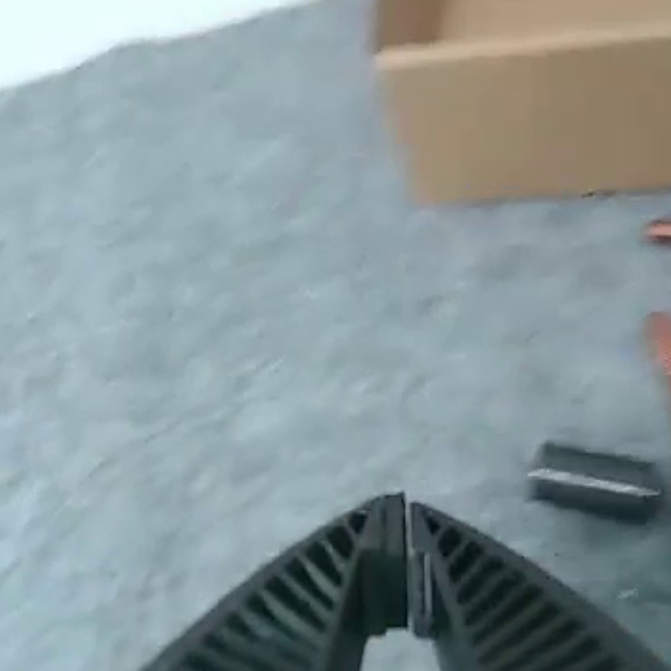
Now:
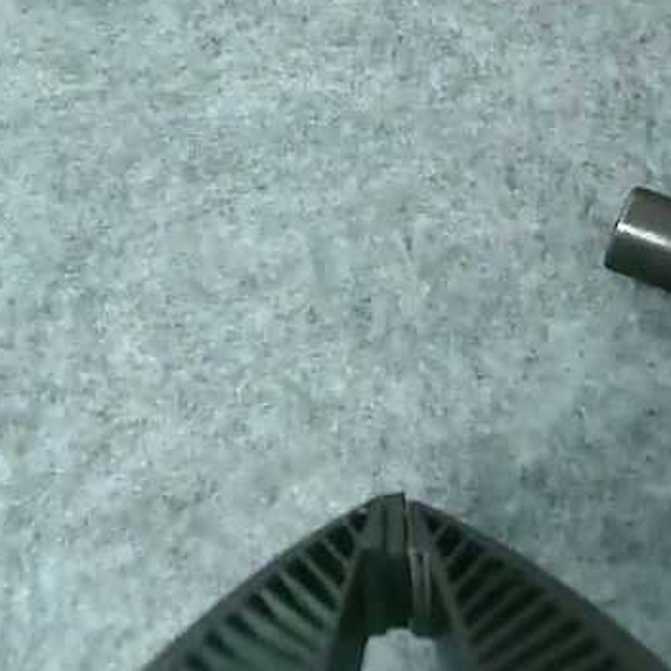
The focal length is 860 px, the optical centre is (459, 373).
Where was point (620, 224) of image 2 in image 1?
[539, 468]
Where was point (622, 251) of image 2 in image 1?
[543, 487]
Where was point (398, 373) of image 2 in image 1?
hidden
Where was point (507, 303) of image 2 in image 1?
hidden
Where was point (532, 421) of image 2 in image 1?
hidden
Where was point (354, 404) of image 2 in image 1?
hidden
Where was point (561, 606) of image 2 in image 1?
on the gripper
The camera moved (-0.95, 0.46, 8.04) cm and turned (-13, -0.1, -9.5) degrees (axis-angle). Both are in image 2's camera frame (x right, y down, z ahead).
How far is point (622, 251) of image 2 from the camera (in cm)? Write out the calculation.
In image 1: (543, 487)
Lens distortion: small
Corrected for the turn = (543, 487) rotated by (13, 0.1, 9.5) degrees = (540, 304)
Parallax in x = 540 − 622 = -82 px
Pixels from centre = 540 − 459 = 81 px
Depth = (focal length × move right − pixels from centre × move ahead) ÷ parallax = (860 × (-0.95) − 81 × 8.04) ÷ (-82) = (-817 − 651.24) ÷ (-82) = -1468.24 ÷ (-82) = 17.9 cm
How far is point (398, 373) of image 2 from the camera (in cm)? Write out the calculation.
In image 1: hidden, so can't triangulate
Estimated depth ≈ 17.9 cm
